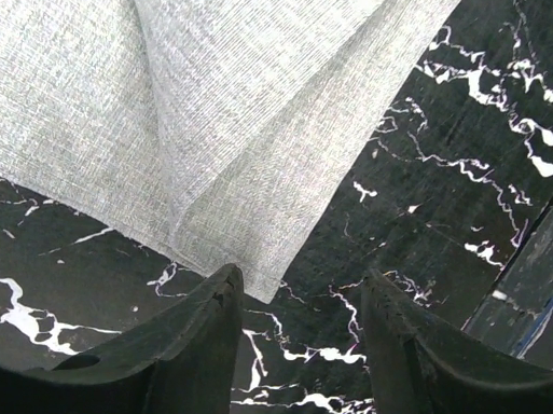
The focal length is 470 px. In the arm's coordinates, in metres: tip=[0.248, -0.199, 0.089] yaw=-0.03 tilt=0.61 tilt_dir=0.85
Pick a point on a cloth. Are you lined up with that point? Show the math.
Cloth: at (168, 87)
Spot straight below the gripper: (246, 210)
Error right in the image ≈ -0.030 m
Error up in the image ≈ 0.055 m
Image right, in the arm's axes = (cos(yaw), sin(yaw)) = (cos(-0.03), sin(-0.03)) = (1.000, -0.030)
Image up, in the arm's axes = (-sin(yaw), cos(yaw)) = (0.030, 1.000)
Move = error right · image right + error up · image up = -0.030 · (1.000, -0.030) + 0.055 · (0.030, 1.000) = (-0.028, 0.056) m
Goal = tip + move = (0.248, -0.199) + (-0.028, 0.056) = (0.220, -0.143) m
Length of the move = √((-0.028)² + 0.056²) = 0.063 m
Lined up (within 0.02 m)? 0.063 ≥ 0.02, so no
